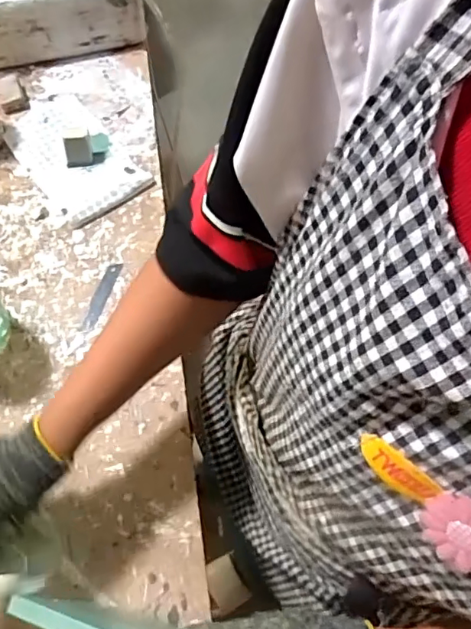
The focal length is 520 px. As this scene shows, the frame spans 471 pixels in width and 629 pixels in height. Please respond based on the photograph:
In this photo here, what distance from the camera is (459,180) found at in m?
0.203

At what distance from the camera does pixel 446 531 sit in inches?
9.62

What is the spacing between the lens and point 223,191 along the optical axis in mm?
393

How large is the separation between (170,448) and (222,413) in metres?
0.090

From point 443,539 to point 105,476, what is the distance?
371mm

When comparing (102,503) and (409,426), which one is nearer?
(409,426)

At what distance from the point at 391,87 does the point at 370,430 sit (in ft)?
0.501

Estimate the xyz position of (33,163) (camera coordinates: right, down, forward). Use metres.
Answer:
(-0.285, -0.209, 0.707)

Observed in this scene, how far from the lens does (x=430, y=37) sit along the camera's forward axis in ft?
0.648

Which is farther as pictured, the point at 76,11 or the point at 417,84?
the point at 76,11

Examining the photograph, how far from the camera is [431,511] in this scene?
249 millimetres

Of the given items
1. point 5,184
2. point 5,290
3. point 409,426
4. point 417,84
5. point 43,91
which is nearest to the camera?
point 417,84

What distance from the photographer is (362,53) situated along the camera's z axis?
8.79 inches

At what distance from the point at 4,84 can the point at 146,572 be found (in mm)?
703

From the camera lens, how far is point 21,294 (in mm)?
618

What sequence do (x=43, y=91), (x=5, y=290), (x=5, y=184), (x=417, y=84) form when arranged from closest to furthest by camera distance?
1. (x=417, y=84)
2. (x=5, y=290)
3. (x=5, y=184)
4. (x=43, y=91)

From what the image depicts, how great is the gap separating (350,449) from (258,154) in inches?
6.42

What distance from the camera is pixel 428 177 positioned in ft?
0.634

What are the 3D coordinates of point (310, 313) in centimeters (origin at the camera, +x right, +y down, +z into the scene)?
(3.7, 0.0, 26.7)

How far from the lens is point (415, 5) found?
0.198 metres

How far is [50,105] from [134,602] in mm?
673

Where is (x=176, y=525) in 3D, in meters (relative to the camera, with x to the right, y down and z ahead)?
(-0.061, 0.213, 0.509)
